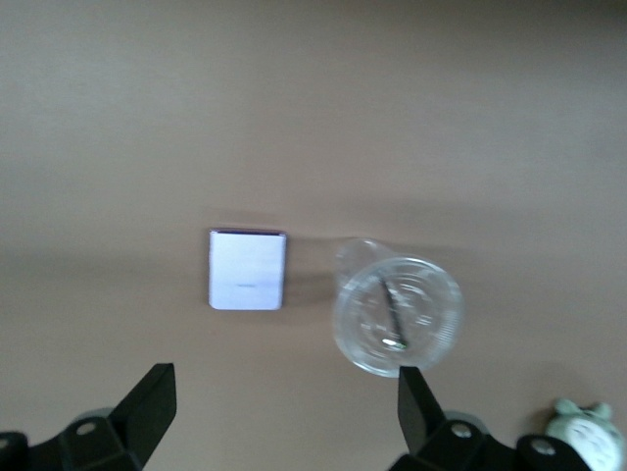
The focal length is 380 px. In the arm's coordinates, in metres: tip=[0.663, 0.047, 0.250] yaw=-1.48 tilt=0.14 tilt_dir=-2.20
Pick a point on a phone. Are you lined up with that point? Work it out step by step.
Phone: pixel (247, 257)
Going straight down, the gripper lands at: (279, 246)
Gap right in the image ≈ -0.034 m
Gap up in the image ≈ -0.011 m
Image right, in the arm's axes = (cos(yaw), sin(yaw)) = (cos(-1.48), sin(-1.48)) = (0.091, -0.996)
Image up, in the arm's axes = (-sin(yaw), cos(yaw)) = (0.996, 0.091)
Move = gap right × image right + gap up × image up = -0.034 × (0.091, -0.996) + (-0.011) × (0.996, 0.091) = (-0.014, 0.033) m
New position = tip + move = (0.663, 0.047) + (-0.014, 0.033) = (0.649, 0.080) m
Distance to move = √((-0.014)² + 0.033²) = 0.036 m
Lined up (within 0.02 m)? 0.036 ≥ 0.02, so no
